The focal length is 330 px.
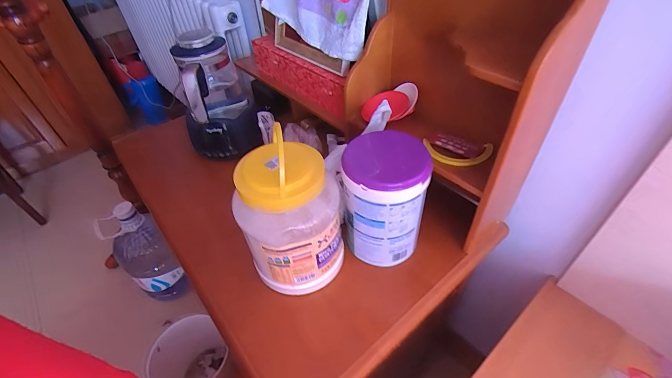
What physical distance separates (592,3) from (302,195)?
0.371 meters

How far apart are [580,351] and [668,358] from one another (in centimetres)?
13.4

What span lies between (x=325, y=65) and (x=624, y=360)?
0.748 meters

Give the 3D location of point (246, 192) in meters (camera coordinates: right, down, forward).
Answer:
(-0.114, 0.005, 0.419)

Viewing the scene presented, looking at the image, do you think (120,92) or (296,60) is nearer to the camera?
(296,60)

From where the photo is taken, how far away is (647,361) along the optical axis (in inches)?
20.89

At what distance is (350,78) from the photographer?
606mm

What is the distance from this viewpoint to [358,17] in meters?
0.579

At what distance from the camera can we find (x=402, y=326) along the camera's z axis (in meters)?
0.491

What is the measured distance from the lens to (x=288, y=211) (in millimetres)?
426

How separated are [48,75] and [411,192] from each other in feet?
3.915

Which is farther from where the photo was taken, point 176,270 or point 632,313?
point 176,270

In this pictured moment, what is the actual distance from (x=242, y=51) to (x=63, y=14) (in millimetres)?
1135

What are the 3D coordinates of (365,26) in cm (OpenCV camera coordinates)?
(5.4, -29.4, 59.2)

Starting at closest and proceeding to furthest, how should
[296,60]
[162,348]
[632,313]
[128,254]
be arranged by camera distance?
[632,313]
[296,60]
[162,348]
[128,254]

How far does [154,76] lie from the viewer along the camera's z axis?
235.9 cm

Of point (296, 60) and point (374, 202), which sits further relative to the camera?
point (296, 60)

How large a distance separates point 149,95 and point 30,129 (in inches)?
28.53

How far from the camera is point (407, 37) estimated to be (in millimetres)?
602

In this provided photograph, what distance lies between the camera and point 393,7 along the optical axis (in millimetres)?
588

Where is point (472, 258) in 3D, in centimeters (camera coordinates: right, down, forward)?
(23.8, 12.2, 57.2)

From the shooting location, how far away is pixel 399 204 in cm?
45.3

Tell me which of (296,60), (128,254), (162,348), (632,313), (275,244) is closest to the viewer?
(275,244)
